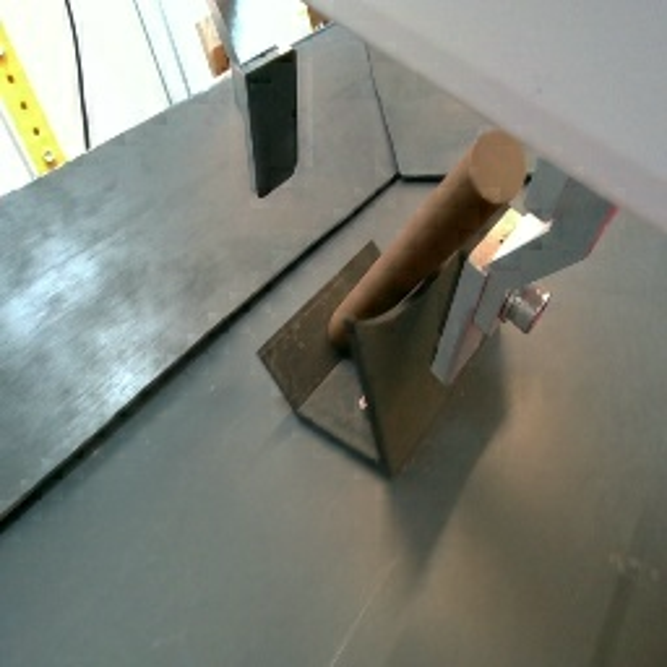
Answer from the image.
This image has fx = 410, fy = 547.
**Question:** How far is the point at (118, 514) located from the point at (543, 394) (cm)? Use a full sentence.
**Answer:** Taking depth into account, the point at (118, 514) and the point at (543, 394) are 26.6cm apart.

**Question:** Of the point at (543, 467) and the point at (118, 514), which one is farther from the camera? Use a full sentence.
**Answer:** Of the point at (118, 514) and the point at (543, 467), the one sitting further away is the point at (118, 514).

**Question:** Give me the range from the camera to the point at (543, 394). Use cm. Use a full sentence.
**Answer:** The estimated depth of the point at (543, 394) from the camera is 21.8cm.

